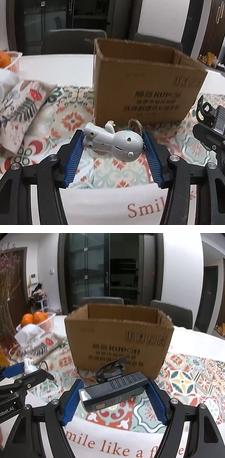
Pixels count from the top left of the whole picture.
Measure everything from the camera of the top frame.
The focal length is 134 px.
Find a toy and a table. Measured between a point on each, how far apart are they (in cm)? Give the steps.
Toy: at (112, 142), depth: about 9.9 cm
Table: at (62, 64), depth: about 51.3 cm
Difference across the image: about 27.5 cm
Depth difference = 51.3 - 9.9 = 41.4 cm
Total distance = sqrt(difference across the image^2 + depth difference^2) = sqrt(27.5^2 + 41.4^2) = 49.7 cm
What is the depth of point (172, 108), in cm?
27.3
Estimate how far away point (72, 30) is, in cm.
63.1
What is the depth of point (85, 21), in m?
2.786
